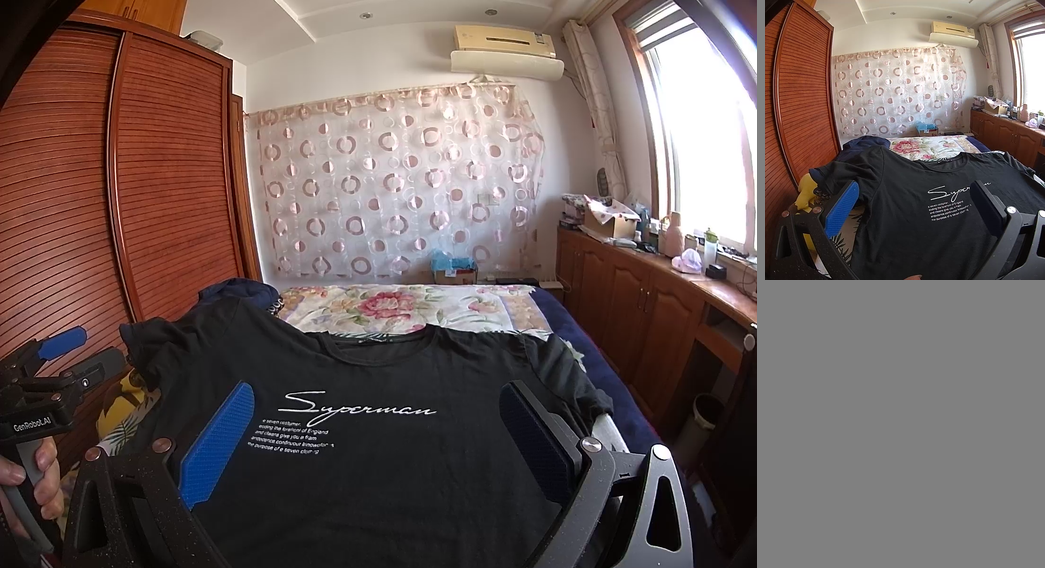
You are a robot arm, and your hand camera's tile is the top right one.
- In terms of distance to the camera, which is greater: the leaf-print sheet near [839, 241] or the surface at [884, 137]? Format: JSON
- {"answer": "surface at [884, 137]"}
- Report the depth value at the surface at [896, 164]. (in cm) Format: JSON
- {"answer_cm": 40.1}
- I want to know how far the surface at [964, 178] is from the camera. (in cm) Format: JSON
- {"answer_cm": 36.8}
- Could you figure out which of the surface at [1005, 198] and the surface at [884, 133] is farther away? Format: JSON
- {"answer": "surface at [884, 133]"}
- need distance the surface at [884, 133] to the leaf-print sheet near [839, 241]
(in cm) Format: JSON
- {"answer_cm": 205.9}
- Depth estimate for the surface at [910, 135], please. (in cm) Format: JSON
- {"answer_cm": 226.5}
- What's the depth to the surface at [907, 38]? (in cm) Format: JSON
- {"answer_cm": 171.4}
